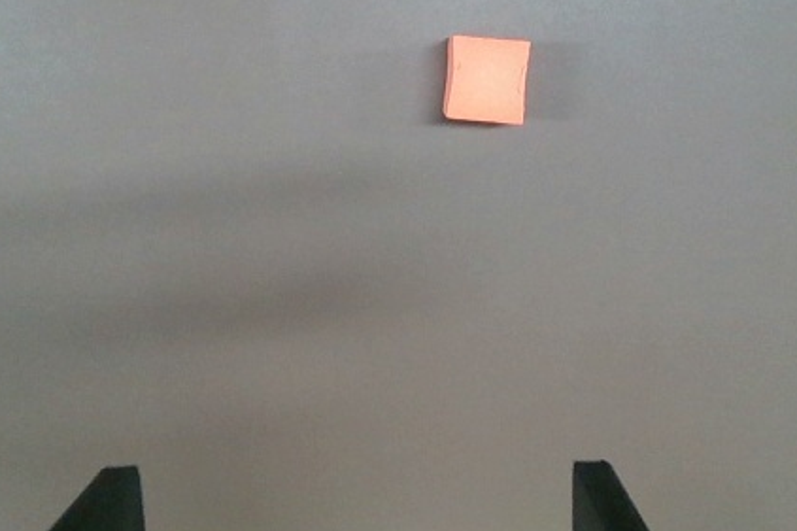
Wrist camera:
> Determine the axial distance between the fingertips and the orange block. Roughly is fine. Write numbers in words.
forty-two centimetres
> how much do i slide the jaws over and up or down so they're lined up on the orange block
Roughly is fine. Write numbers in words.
eight centimetres right, twelve centimetres up
